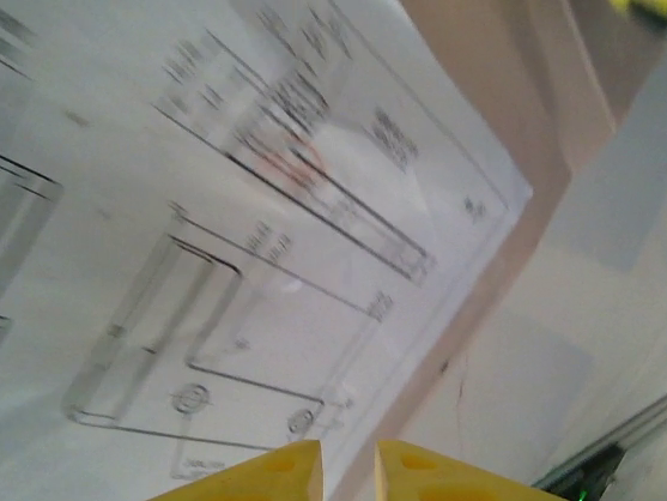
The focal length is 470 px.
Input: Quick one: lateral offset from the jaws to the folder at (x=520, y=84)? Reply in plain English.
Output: Roughly 0.050 meters right.
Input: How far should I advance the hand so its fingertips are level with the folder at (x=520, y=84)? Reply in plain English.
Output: Around 0.079 meters forward.
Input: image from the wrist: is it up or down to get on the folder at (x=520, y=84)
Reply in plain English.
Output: Up.
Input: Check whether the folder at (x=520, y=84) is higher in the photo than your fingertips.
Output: Yes.
